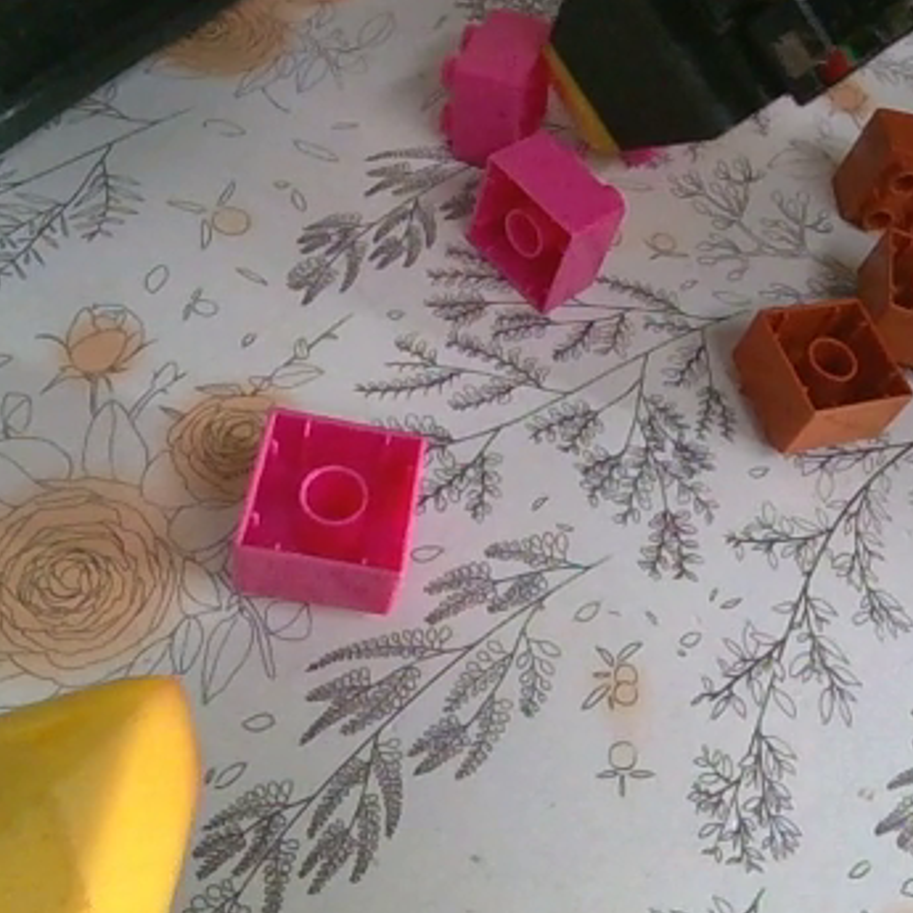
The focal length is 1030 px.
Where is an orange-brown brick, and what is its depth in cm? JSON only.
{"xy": [911, 162], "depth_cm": 30.6}
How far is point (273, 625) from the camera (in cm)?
20.4
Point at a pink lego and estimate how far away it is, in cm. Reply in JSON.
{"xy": [334, 488], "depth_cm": 20.2}
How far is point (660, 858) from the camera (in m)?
0.20
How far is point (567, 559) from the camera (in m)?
0.23
